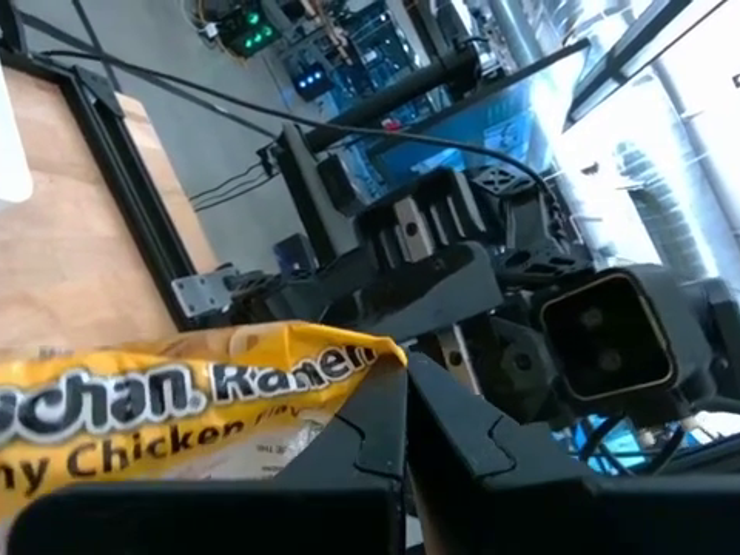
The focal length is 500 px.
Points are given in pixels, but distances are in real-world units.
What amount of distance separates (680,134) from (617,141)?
51.2 cm

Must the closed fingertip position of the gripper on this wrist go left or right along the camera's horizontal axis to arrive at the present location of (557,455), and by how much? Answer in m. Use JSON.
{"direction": "right", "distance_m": 0.018}

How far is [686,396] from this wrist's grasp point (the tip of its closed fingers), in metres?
0.138

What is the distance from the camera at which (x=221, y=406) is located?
0.299 ft

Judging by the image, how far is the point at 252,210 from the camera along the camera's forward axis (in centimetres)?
335.3

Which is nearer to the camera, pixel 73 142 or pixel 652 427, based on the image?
pixel 652 427

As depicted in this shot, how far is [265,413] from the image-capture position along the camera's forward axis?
0.094m

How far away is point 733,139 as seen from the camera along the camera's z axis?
339.4 centimetres

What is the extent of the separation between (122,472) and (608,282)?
0.602 ft

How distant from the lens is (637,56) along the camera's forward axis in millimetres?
2592

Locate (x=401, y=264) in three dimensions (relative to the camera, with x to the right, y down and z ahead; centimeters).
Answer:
(1.4, -0.6, 23.4)

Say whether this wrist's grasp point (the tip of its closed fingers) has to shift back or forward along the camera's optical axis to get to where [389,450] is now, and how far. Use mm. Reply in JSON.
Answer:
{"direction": "back", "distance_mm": 45}

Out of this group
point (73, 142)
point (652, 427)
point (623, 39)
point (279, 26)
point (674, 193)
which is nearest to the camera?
point (652, 427)

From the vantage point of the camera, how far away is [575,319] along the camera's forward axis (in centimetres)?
21.2

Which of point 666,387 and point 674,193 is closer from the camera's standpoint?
point 666,387

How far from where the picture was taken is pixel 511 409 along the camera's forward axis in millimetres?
206

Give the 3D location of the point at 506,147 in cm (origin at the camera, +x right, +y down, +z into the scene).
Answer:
(31.2, -29.9, 116.3)

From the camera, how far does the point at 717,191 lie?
374.1 centimetres

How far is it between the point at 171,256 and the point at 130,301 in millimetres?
108

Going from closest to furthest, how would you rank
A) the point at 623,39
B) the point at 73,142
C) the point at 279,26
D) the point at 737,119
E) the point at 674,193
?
the point at 73,142
the point at 623,39
the point at 737,119
the point at 674,193
the point at 279,26

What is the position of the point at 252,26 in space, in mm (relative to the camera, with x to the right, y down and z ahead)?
(-1038, -2192, 4333)

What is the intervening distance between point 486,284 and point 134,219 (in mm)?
535

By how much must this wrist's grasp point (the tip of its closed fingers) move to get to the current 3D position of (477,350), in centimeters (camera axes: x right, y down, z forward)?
(3.7, 1.0, 9.5)

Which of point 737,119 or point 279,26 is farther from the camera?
point 279,26

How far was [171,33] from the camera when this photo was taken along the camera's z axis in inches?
132.19

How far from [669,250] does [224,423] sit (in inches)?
179.23

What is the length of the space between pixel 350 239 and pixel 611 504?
3.351 ft
